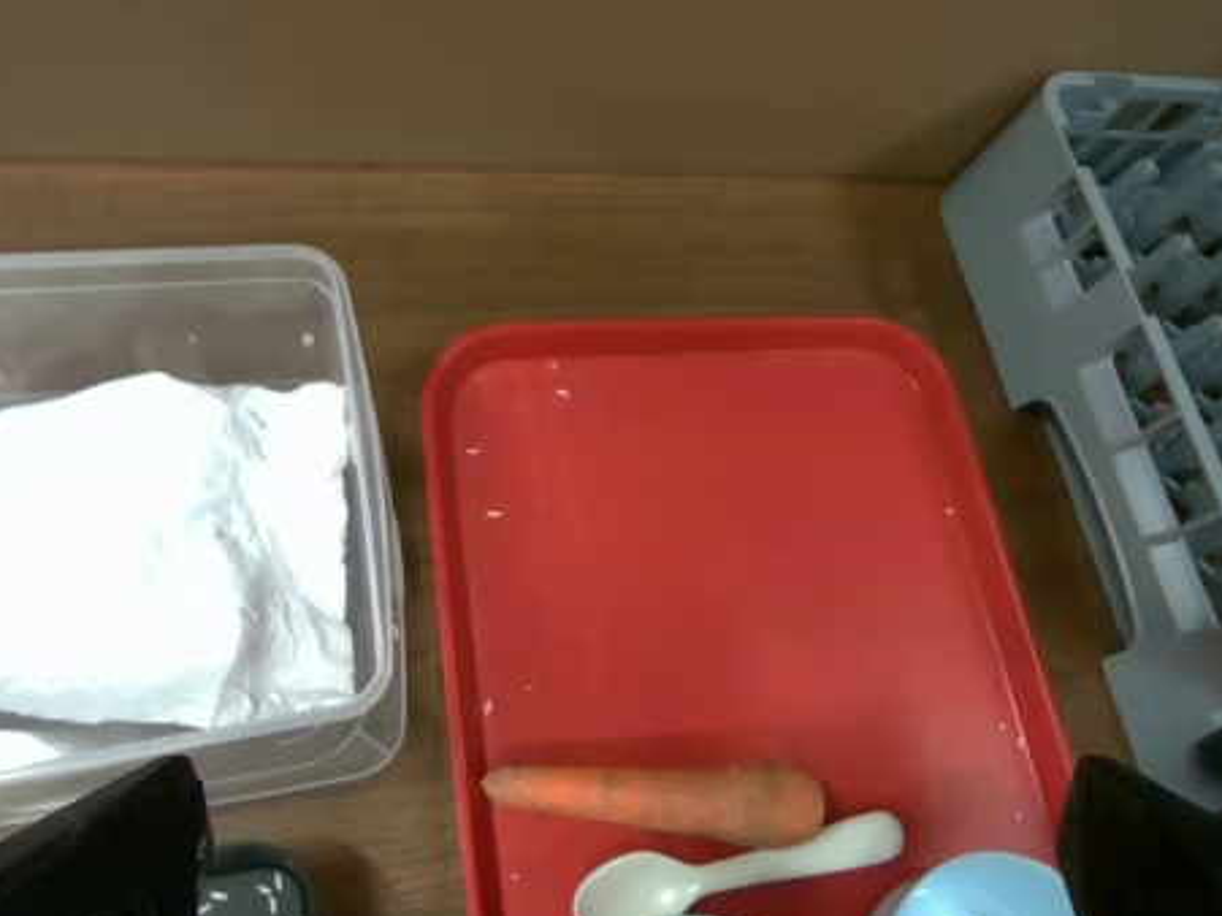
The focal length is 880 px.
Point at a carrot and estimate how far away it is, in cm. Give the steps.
Location: (738, 803)
Endpoints: (502, 804), (822, 804)
Span in pixels = 822 − 502 = 320 px
Actual span ≈ 13.8 cm
Distance = focal length × actual span ÷ span in pixels = 880 × 13.8 ÷ 320 = 38.0 cm
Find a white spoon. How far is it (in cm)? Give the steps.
Location: (643, 890)
Endpoints: (576, 908), (894, 819)
Span in pixels = √((894 − 576)² + (908 − 819)²) = 330 px
Actual span ≈ 15.1 cm
Distance = focal length × actual span ÷ span in pixels = 880 × 15.1 ÷ 330 = 40.3 cm
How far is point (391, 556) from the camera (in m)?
0.37
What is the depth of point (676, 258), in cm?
51.3
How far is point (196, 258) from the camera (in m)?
0.33
